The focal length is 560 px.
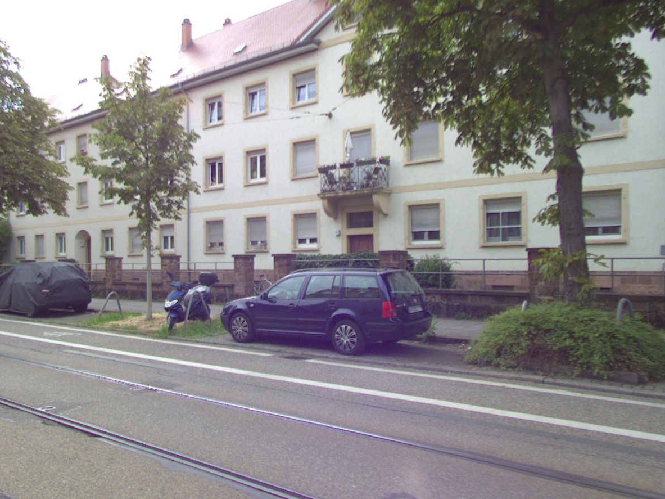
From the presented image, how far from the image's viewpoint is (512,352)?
860 cm

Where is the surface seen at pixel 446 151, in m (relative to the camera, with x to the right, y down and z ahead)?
(3.92, -3.33, 20.42)

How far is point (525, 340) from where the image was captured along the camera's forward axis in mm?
8572

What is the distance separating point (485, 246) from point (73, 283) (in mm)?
13480

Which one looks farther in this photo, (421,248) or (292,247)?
(292,247)

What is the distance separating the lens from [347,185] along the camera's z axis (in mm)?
22162

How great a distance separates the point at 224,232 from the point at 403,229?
921 centimetres

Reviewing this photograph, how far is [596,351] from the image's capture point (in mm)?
8047

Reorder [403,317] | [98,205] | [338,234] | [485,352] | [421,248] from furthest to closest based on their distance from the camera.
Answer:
[98,205]
[338,234]
[421,248]
[403,317]
[485,352]

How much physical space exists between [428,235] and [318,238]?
184 inches

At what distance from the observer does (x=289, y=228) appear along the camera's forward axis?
79.5ft

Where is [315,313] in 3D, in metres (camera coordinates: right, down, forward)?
(-0.32, 1.12, 10.14)

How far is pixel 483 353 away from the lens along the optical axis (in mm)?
8731

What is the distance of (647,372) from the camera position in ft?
25.6

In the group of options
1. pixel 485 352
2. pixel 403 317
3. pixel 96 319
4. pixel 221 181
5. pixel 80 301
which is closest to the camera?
pixel 485 352

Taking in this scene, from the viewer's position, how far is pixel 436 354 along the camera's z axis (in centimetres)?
1006

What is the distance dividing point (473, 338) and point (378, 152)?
39.3 ft

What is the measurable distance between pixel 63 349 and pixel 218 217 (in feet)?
55.7

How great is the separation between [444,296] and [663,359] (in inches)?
239

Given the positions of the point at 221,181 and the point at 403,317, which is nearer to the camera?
the point at 403,317

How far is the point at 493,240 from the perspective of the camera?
19.7 metres

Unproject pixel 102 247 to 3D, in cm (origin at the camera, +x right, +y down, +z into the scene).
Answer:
(-1378, -12, 3210)

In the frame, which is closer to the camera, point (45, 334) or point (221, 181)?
point (45, 334)
